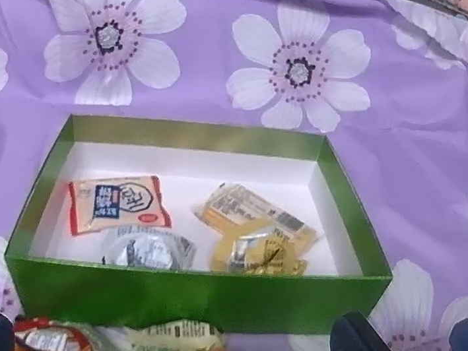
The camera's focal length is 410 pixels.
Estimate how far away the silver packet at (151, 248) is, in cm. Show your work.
Actual size ≈ 7.5 cm
Opposite edges: (102, 245), (194, 252)
Apparent size = sqrt((194 - 102)^2 + (252 - 245)^2) = 92 px
Depth = focal length * actual size / apparent size = 410 * 7.5 / 92 = 33.4 cm
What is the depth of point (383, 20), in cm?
57.1
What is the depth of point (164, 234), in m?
0.321
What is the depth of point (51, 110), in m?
0.550
